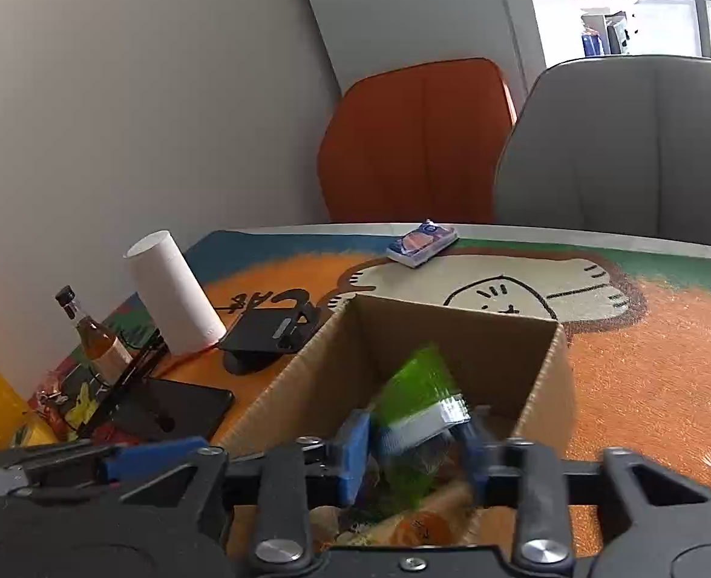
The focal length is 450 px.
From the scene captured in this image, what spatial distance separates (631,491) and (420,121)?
34.86 inches

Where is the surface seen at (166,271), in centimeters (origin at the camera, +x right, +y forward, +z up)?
(-20.7, 46.2, 2.1)

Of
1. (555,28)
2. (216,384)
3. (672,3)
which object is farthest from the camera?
(672,3)

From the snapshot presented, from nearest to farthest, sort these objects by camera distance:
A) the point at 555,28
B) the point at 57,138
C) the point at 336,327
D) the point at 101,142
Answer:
the point at 336,327
the point at 57,138
the point at 101,142
the point at 555,28

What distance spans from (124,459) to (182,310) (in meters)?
0.320

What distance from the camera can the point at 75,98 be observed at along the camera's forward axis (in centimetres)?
63.8

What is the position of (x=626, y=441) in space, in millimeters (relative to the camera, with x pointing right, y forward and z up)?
(176, 246, -100)

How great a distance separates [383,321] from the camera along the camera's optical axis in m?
0.306

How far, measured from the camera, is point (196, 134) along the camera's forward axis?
0.838m

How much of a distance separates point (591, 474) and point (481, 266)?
40.0 centimetres

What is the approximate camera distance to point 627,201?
0.540 m

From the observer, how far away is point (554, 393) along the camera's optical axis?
0.671ft

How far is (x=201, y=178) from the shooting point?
2.836 feet

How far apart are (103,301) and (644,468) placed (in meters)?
0.851

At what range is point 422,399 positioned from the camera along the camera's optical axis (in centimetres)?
13.1

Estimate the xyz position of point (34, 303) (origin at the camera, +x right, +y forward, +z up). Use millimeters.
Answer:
(-558, 634, -16)

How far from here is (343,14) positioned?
0.908m

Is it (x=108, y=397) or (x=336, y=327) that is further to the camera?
(x=108, y=397)

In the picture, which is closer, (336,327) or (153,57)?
(336,327)

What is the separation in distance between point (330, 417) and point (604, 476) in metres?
0.243

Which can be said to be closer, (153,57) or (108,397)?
(108,397)

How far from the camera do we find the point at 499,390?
27.2 cm

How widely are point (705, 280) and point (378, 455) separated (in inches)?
14.89
